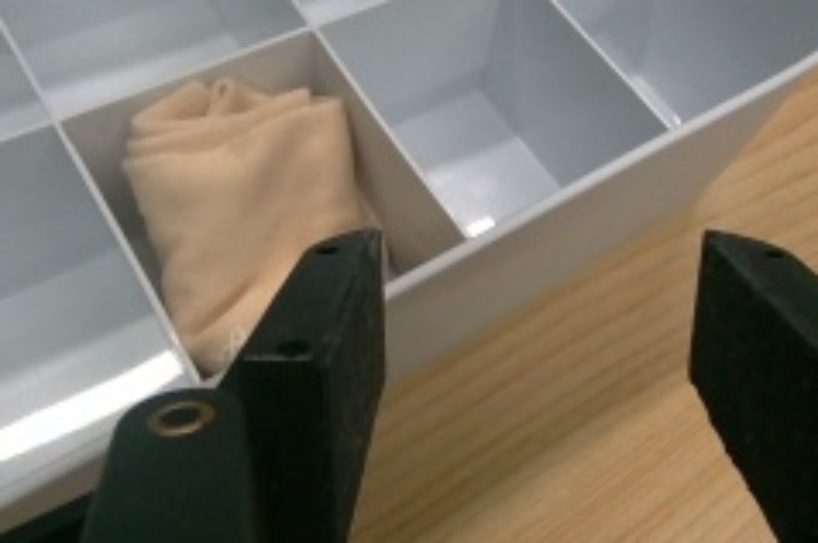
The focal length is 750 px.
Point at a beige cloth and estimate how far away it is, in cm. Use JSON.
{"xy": [242, 156], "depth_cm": 16.8}
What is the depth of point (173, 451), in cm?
6.3
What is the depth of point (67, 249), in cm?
19.0
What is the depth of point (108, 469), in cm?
6.2
